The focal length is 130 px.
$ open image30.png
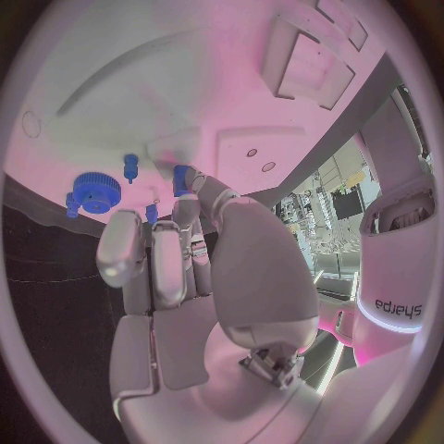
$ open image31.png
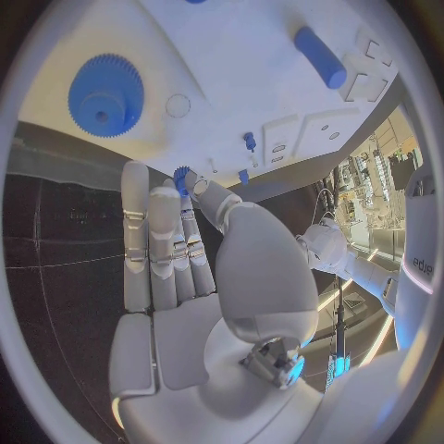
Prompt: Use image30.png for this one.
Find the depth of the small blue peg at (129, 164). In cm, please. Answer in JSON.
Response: {"result_cm": 9.4}

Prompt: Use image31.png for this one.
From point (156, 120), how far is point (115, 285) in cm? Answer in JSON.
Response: {"result_cm": 67.5}

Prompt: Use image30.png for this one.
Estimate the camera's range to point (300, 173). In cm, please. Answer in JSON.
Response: {"result_cm": 25.3}

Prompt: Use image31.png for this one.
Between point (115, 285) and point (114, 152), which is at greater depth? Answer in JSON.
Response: {"result": "point (115, 285)"}

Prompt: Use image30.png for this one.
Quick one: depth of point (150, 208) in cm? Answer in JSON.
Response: {"result_cm": 19.2}

